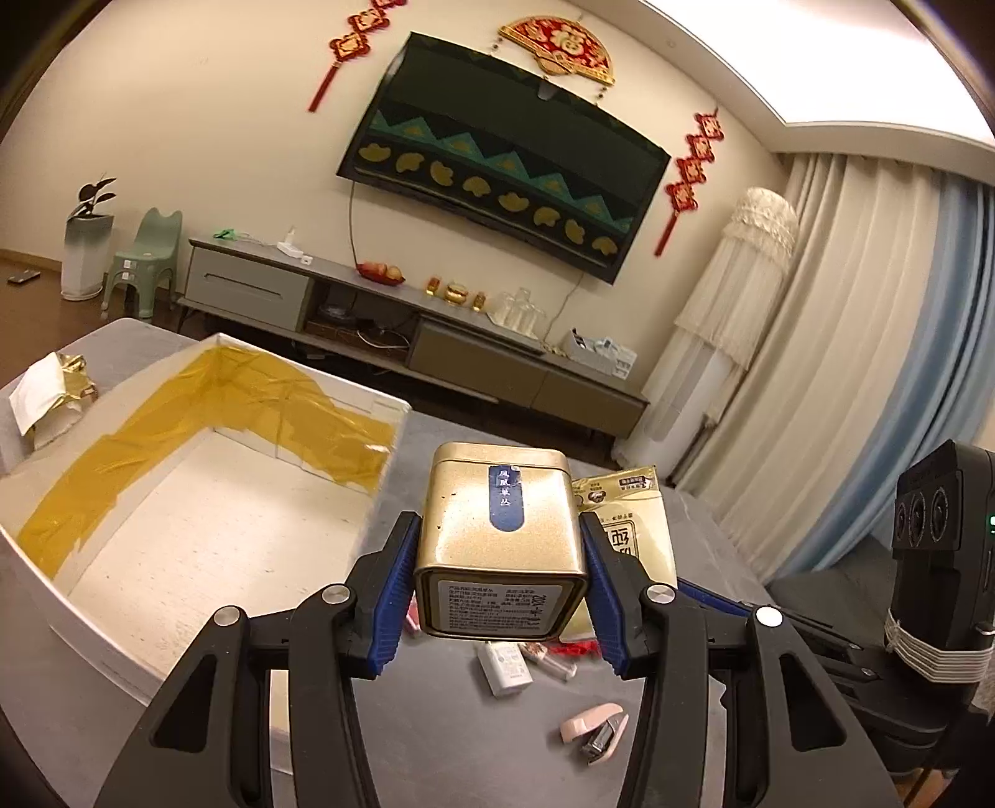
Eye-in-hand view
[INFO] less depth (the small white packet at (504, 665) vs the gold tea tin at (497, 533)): gold tea tin
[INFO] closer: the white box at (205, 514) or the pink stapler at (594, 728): pink stapler
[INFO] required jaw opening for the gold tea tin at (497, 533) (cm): 4
